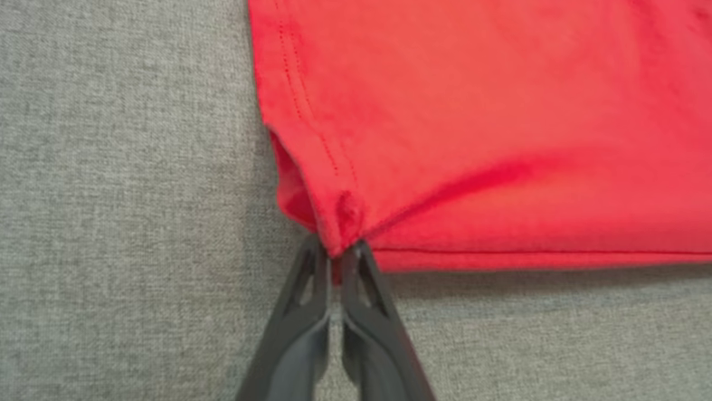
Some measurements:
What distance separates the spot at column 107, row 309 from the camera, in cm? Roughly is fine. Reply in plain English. The estimated depth of the spot at column 107, row 309 from the camera is 10 centimeters.
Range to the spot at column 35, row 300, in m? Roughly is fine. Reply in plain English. The z-distance from the camera to the spot at column 35, row 300 is 0.10 meters.
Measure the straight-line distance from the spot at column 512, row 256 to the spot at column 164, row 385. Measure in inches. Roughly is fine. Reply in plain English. The actual distance between the spot at column 512, row 256 and the spot at column 164, row 385 is close to 5 inches.
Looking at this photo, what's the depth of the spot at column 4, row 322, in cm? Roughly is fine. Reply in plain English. The range from the camera to the spot at column 4, row 322 is 9 centimeters.
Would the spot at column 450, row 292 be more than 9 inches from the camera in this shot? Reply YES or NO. NO
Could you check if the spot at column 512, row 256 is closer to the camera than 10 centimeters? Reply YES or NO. NO
